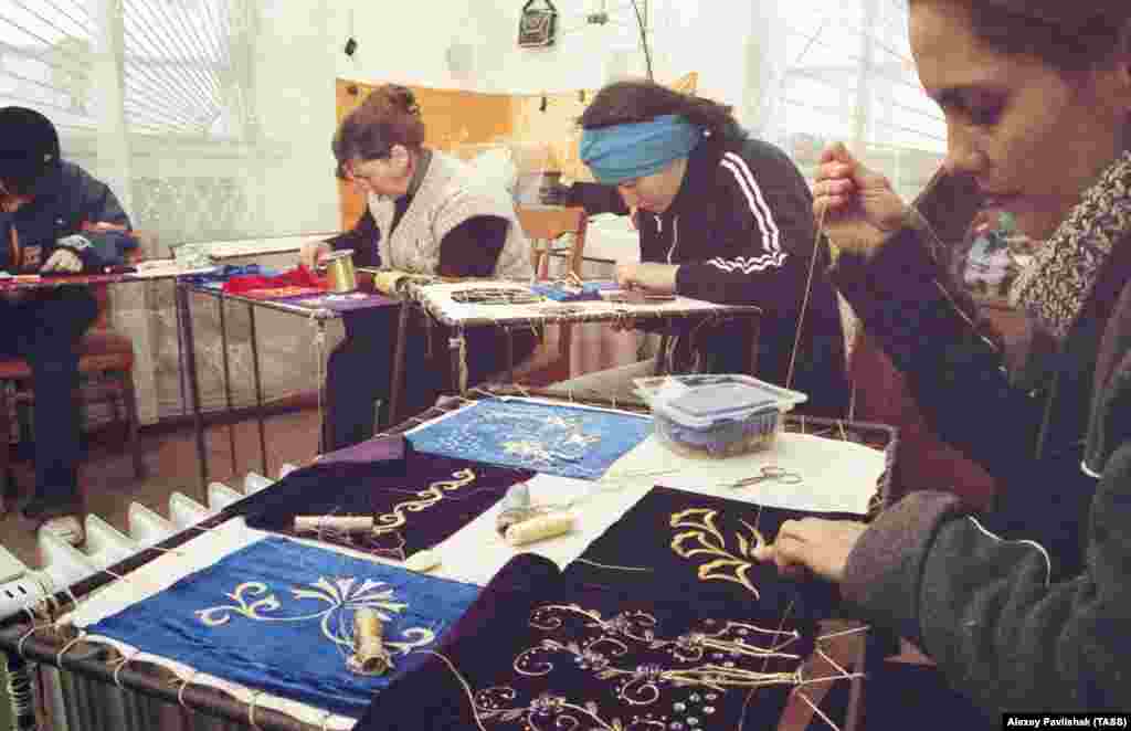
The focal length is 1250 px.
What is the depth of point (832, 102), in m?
3.209
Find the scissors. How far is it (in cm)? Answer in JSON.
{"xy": [769, 475], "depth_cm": 142.2}
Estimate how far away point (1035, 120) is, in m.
0.954
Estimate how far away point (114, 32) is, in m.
3.358
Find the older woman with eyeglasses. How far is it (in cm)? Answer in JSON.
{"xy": [412, 241], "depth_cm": 294.0}
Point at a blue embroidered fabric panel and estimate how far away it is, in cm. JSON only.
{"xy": [291, 620], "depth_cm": 110.5}
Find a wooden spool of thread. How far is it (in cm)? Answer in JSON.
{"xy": [334, 522], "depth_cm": 125.8}
